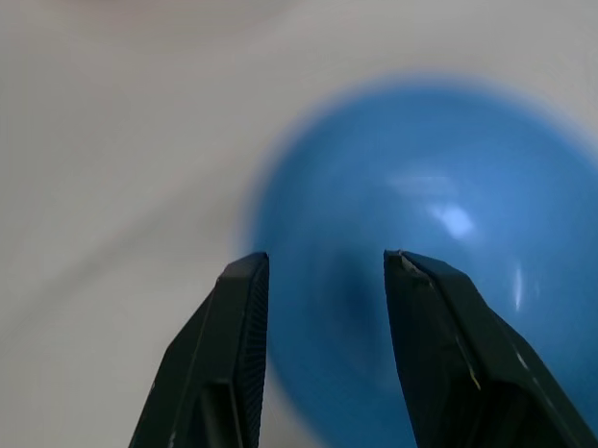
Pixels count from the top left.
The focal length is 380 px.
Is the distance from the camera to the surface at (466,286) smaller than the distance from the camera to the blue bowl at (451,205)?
yes
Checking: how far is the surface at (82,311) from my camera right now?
15.3 cm
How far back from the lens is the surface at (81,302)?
15.4 cm
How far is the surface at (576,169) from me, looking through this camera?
15.2 cm
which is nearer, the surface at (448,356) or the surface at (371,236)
the surface at (448,356)
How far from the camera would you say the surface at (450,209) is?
15.8 cm
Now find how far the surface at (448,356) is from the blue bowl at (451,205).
10.6 cm
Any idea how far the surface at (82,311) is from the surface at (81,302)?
0.4 cm
